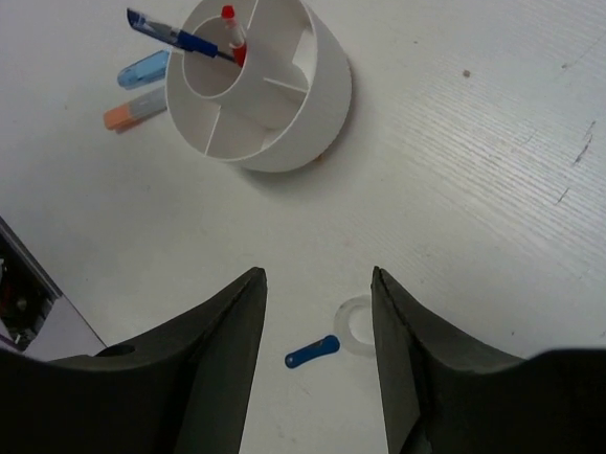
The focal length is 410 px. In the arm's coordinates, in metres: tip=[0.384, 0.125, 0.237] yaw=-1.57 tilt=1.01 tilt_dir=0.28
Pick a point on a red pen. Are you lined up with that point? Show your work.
Red pen: pixel (238, 43)
Going straight down, the gripper lands at: (431, 269)
Error right in the picture: about -0.109 m
Error up in the picture: about 0.158 m
Picture right, in the arm's axes = (cos(yaw), sin(yaw)) = (cos(-1.57), sin(-1.57)) = (0.001, -1.000)
Picture up, in the arm's axes = (-sin(yaw), cos(yaw)) = (1.000, 0.001)
Move = error right * picture right + error up * picture up = -0.109 * (0.001, -1.000) + 0.158 * (1.000, 0.001) = (0.158, 0.109) m
Goal = tip + move = (0.384, 0.125) + (0.158, 0.109) = (0.542, 0.234) m
Distance to move = sqrt(0.158^2 + 0.109^2) = 0.192 m
Lined up (within 0.02 m)? 0.192 >= 0.02, so no
